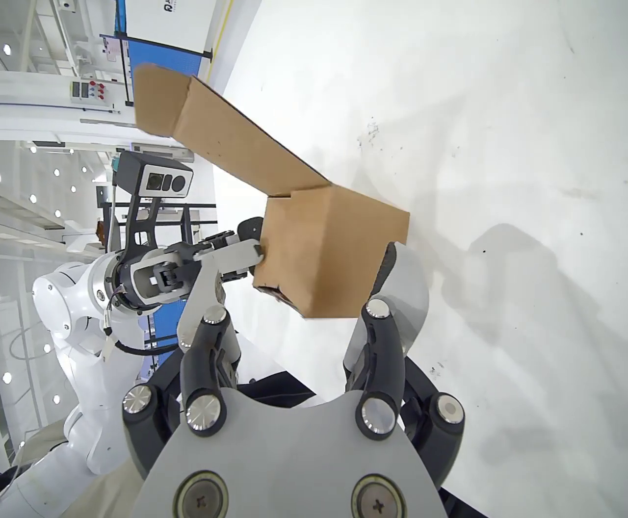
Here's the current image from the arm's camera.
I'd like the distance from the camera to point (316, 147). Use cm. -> 27.1 centimetres
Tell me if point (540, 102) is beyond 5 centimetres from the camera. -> yes
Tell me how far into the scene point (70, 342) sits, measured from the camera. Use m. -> 0.263 metres
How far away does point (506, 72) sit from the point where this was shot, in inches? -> 4.4 inches
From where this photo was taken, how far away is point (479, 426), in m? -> 0.138 metres
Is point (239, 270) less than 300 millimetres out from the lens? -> yes
